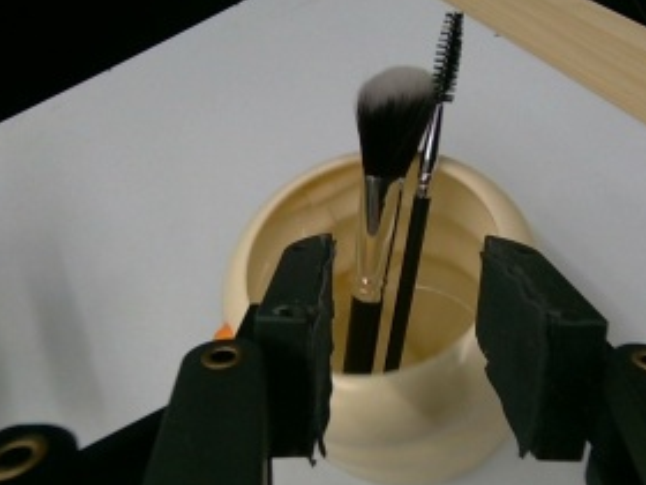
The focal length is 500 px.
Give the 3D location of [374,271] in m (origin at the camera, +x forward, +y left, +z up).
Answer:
(0.177, -0.019, -0.010)

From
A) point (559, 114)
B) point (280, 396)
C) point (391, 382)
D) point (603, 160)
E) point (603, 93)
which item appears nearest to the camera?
point (280, 396)

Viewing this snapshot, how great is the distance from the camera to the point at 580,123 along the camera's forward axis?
0.29 meters

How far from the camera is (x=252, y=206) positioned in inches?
12.33

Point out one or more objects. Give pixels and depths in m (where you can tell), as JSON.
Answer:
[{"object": "lash brush", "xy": [434, 109]}, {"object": "powder brush", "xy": [384, 169], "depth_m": 0.161}]

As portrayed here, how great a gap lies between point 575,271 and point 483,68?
0.17 meters

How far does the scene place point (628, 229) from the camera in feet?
0.80

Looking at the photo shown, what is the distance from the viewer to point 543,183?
10.67 inches

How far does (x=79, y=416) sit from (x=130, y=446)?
0.23 metres

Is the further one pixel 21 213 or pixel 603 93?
pixel 21 213

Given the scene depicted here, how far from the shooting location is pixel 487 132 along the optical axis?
0.992 feet

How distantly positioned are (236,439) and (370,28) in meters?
0.39

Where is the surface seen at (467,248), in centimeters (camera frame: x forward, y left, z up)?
(19.7, -5.8, -0.2)

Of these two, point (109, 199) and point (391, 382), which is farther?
point (109, 199)

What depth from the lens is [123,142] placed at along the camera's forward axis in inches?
15.00

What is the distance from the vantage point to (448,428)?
138 mm

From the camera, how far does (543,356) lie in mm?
70

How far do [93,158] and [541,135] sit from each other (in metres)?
0.31
